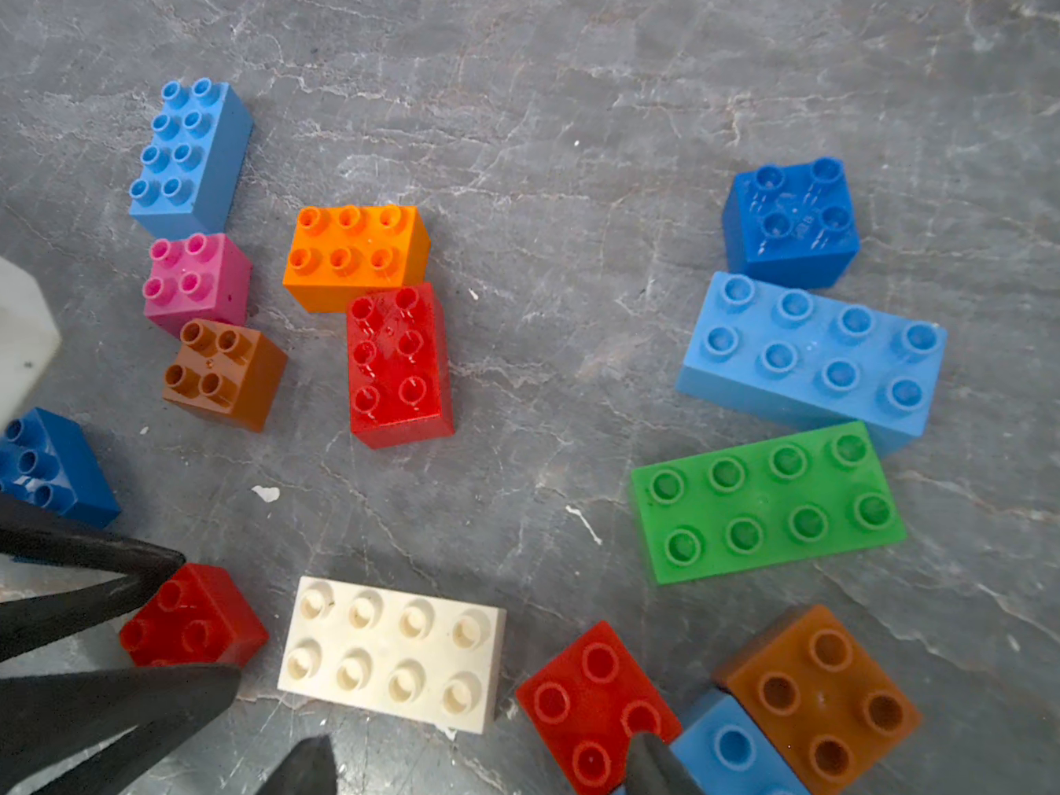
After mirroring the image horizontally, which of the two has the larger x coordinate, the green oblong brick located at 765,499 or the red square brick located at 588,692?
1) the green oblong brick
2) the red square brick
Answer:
2
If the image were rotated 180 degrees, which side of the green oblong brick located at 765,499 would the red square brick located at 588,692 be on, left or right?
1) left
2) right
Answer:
2
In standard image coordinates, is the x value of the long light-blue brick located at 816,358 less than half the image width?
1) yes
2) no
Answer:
2
